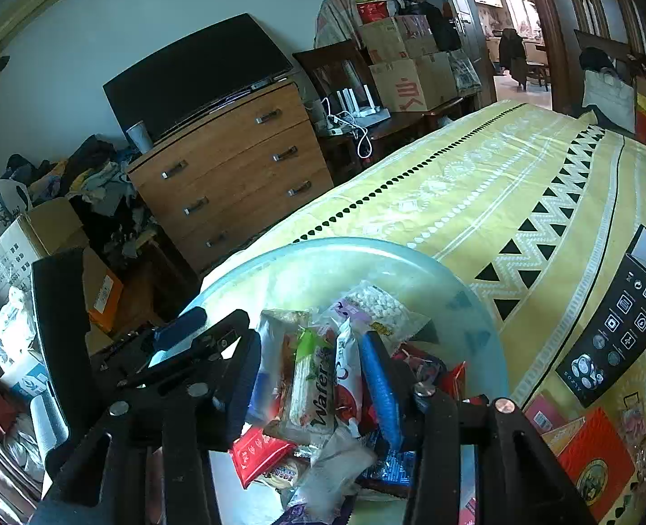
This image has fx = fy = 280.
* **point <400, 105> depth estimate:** 54.1 inches
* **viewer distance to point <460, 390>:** 7.3 inches
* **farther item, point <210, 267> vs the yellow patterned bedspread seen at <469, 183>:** Point <210, 267>
